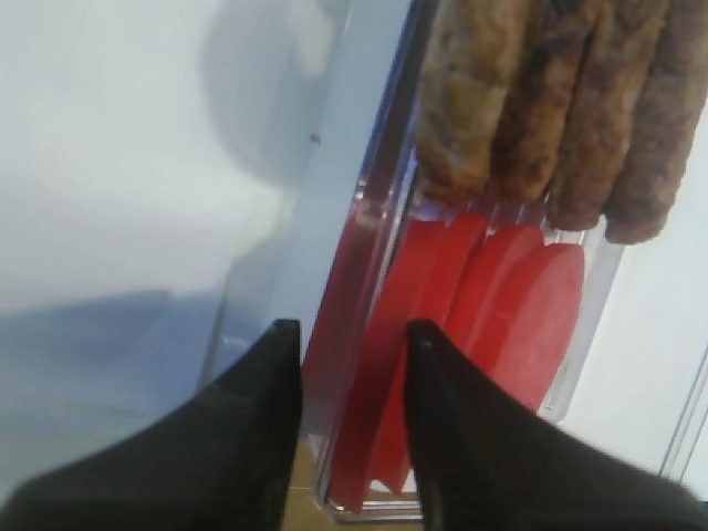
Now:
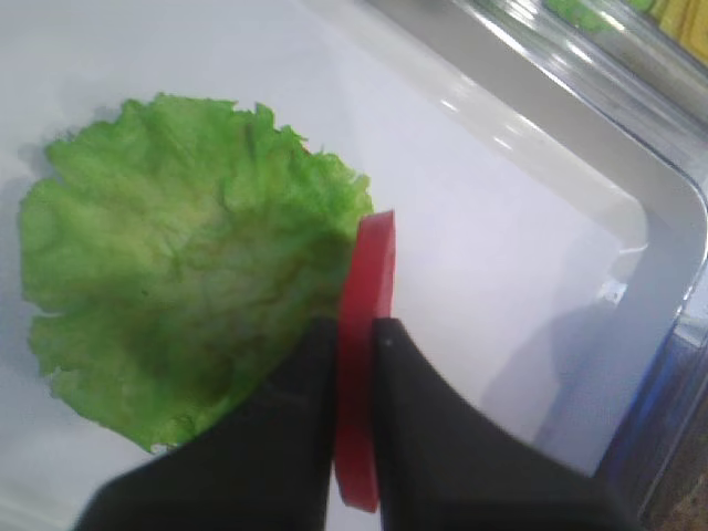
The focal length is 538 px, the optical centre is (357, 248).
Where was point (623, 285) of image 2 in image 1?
out of view
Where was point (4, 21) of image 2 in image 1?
out of view
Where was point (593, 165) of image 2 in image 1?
out of view
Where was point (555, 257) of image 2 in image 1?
out of view
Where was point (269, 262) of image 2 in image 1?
out of view
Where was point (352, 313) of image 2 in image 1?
moved
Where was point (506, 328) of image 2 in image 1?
out of view
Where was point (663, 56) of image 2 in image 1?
out of view
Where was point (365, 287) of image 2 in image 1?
moved
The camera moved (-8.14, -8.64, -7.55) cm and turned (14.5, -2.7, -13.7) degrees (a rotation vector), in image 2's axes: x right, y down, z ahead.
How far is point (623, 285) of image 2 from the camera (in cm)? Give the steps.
Same point in image 1: out of view, so can't triangulate
Estimated depth ≈ 25.1 cm
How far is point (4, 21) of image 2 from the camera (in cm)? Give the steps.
Same point in image 1: out of view, so can't triangulate
Estimated depth ≈ 18.0 cm
